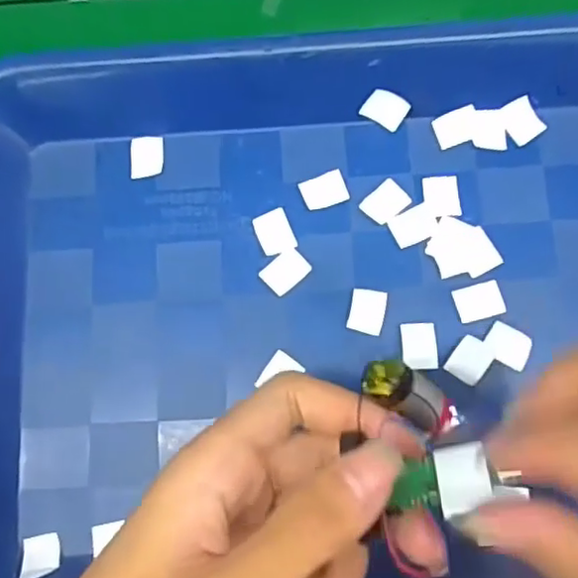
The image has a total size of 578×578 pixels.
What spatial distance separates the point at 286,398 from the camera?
20.6 centimetres

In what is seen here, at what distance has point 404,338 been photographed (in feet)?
0.926

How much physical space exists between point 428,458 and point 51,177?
0.724ft

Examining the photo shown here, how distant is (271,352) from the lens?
0.283 meters

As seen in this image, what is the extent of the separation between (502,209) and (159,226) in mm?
162

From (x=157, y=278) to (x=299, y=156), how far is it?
3.54 inches

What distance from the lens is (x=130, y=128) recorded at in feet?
1.002

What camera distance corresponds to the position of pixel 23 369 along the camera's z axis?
28.6 cm

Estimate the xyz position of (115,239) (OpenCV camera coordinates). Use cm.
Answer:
(-8.3, -2.4, 30.0)

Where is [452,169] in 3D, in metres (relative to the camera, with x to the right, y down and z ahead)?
(0.078, -0.057, 0.300)

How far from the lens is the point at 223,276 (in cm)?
29.2

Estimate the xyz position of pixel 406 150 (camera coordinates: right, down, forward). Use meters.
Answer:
(0.057, -0.067, 0.302)

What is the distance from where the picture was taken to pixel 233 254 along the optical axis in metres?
0.294

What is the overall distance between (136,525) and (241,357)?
110 mm

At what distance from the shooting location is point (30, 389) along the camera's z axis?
0.285 metres

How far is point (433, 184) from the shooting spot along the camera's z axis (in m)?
0.298

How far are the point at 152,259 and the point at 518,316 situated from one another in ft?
0.558
